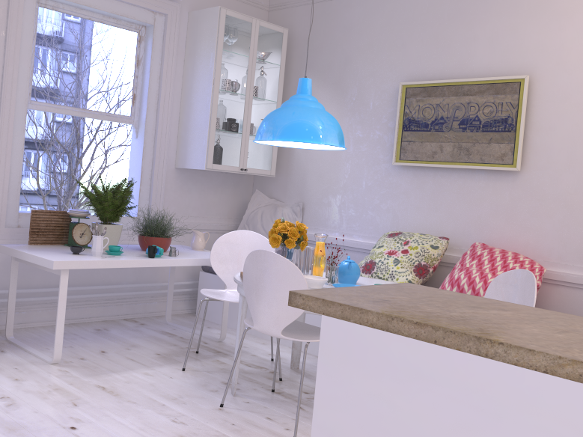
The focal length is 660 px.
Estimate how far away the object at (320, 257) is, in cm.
394.1
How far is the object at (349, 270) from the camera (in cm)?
386.7
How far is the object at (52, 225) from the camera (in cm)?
451.7
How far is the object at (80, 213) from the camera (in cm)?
454.8
